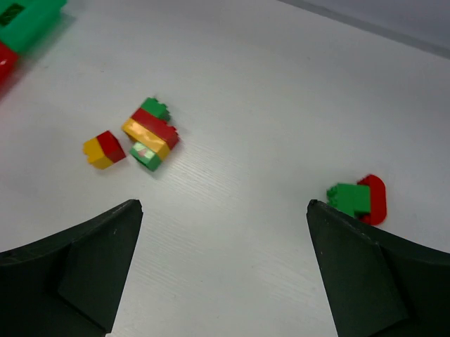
If you scatter-plot the objects' pixel coordinates on matplotlib's default y-up axes without inverting them, which of the green brick at 157,109 or the red curved lego at 378,205 is plotted higher?
The red curved lego.
If the picture were mirrored vertically, on which side of the red curved lego at 378,205 would the green brick at 157,109 show up, right or left?
Left.
Suppose a fan blew on the green lego at 139,151 from the side that faces the centre of the picture. Which way would it get pushed, left or right?
Left.
If a cloth were dragged sideways across the view toward the right, which would be the final one it met, the green brick at 157,109 or the red curved lego at 378,205?
The red curved lego.
Looking at a transparency of this image from its reverse side, is the green lego at 139,151 to the left or right?
Right.
If a horizontal line sweeps up the photo from its bottom edge, which would it touch first, the red curved lego at 378,205 or the green brick at 157,109?
The red curved lego.
